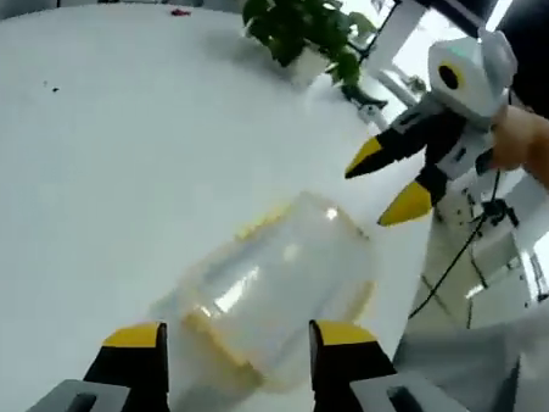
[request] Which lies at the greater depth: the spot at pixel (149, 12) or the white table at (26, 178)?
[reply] spot at pixel (149, 12)
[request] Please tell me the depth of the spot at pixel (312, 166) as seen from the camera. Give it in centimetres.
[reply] 42.4
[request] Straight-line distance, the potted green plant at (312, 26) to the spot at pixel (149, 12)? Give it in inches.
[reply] 21.7
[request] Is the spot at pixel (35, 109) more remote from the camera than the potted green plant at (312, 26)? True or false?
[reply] False.
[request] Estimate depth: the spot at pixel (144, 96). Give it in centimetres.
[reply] 33.2
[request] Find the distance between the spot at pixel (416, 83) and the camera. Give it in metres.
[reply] 3.464
